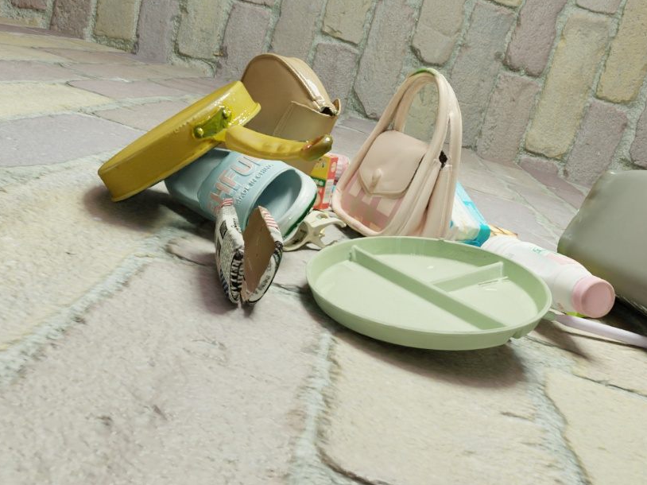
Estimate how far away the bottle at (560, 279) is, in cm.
82.2
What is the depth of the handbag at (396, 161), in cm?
95.7
